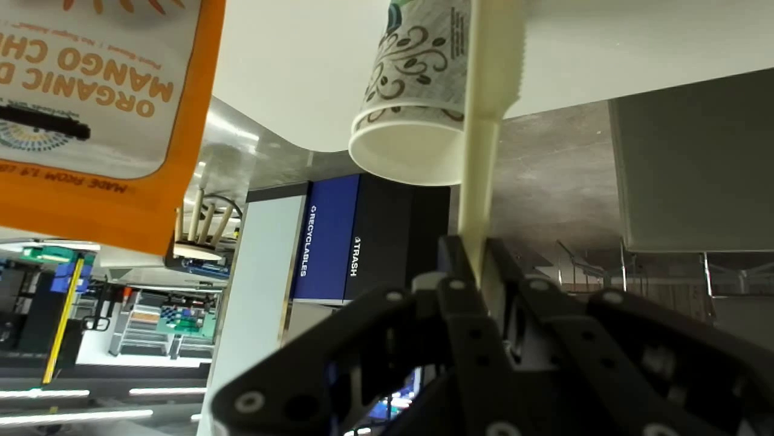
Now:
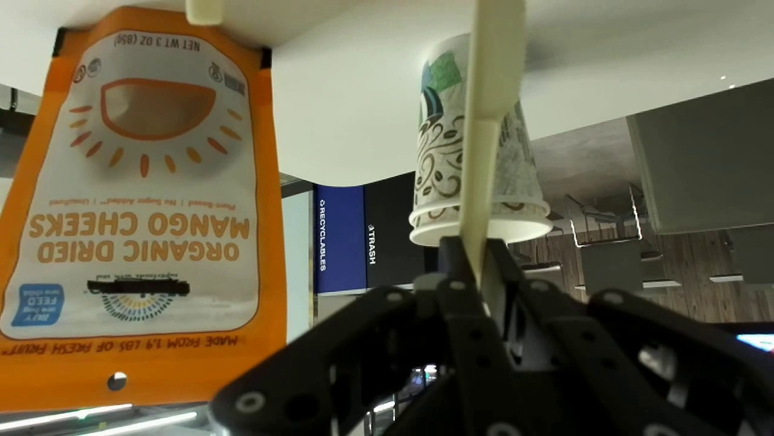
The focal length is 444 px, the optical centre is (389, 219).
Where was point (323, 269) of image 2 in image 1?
[303, 274]
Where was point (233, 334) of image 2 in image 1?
[123, 183]
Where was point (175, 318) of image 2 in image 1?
[64, 157]
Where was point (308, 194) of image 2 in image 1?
[301, 198]
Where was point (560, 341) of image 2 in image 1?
on the gripper
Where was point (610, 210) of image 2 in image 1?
[599, 264]
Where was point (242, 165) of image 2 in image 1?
[180, 30]
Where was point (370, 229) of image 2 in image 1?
[356, 241]
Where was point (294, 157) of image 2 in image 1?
[266, 100]
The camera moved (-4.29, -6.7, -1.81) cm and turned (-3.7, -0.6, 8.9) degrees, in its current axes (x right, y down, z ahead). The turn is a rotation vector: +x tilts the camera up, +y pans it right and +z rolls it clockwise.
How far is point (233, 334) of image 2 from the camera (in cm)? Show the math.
In image 1: (123, 183)
Lens distortion: small
Without the rotation = (123, 183) rotated by (3.7, 0.6, -8.9) degrees = (124, 196)
Shift in y = 196 - 334 = -138 px
Pixels from centre = 196 - 219 = -23 px
Depth = (focal length * move down - pixels from centre * move ahead) / shift = (444 * (-6.7) - (-23) * (-1.81)) / (-138) = (-2974.8 - 41.63) / (-138) = -3016.43 / (-138) = 21.9 cm
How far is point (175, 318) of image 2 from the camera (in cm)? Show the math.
In image 1: (64, 157)
Lens distortion: small
Without the rotation = (64, 157) rotated by (3.7, 0.6, -8.9) degrees = (61, 179)
Shift in y = 179 - 318 = -139 px
Pixels from centre = 179 - 219 = -40 px
Depth = (focal length * move down - pixels from centre * move ahead) / shift = (444 * (-6.7) - (-40) * (-1.81)) / (-139) = (-2974.8 - 72.4) / (-139) = -3047.2 / (-139) = 21.9 cm
